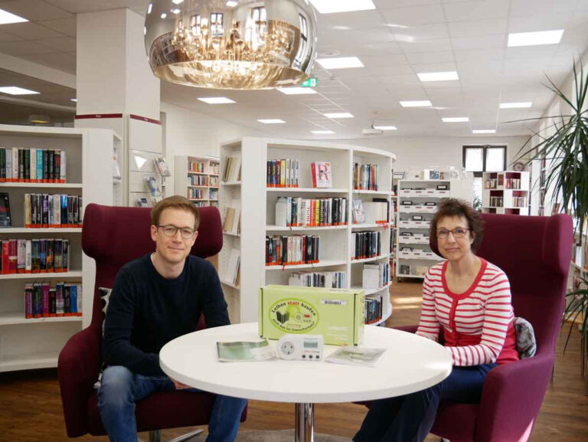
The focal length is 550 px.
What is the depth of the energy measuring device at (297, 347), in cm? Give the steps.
Edges: (276, 346), (323, 348)
Actual size ~ 15.0 cm
Apparent size = sqrt((323 - 276)**2 + (348 - 346)**2) = 47 px
Depth = focal length * actual size / apparent size = 550 * 15.0 / 47 = 175.5 cm
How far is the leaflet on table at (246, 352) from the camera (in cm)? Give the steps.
Edges: (216, 352), (274, 350)
Actual size ~ 18.7 cm
Apparent size = sqrt((274 - 216)**2 + (352 - 350)**2) = 58 px
Depth = focal length * actual size / apparent size = 550 * 18.7 / 58 = 177.3 cm
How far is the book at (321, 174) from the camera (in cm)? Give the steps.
Edges: (321, 161), (321, 188)
Actual size ~ 23.2 cm
Apparent size = 188 - 161 = 27 px
Depth = focal length * actual size / apparent size = 550 * 23.2 / 27 = 472.6 cm
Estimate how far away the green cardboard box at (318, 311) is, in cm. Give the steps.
Edges: (259, 312), (364, 318)
Actual size ~ 36.1 cm
Apparent size = sqrt((364 - 259)**2 + (318 - 312)**2) = 105 px
Depth = focal length * actual size / apparent size = 550 * 36.1 / 105 = 189.1 cm
